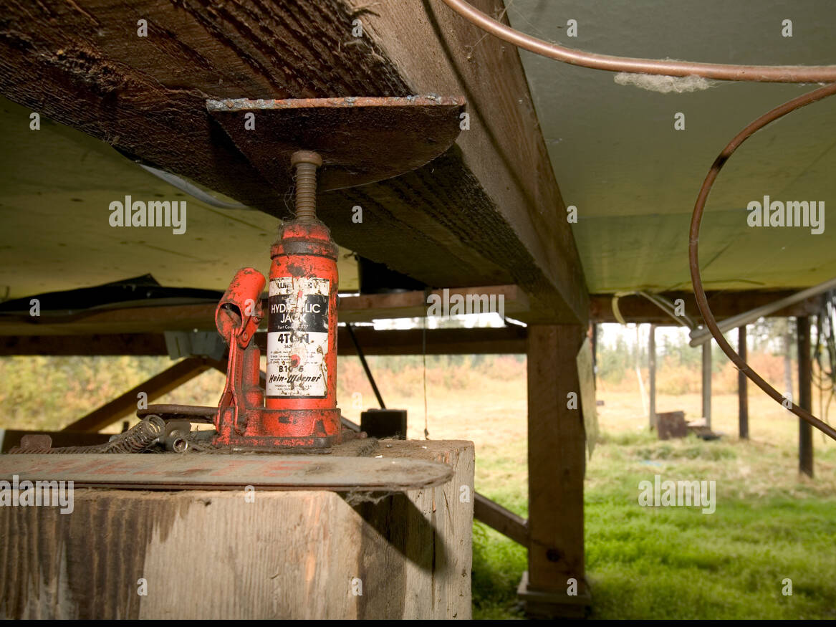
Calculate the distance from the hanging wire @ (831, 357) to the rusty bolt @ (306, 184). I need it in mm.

2746 mm

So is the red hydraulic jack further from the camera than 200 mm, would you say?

Yes

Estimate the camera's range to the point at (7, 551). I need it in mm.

425 mm

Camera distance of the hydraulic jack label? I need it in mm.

517 mm

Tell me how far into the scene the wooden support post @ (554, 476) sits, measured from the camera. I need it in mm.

1686 mm

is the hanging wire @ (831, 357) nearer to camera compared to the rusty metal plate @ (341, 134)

No

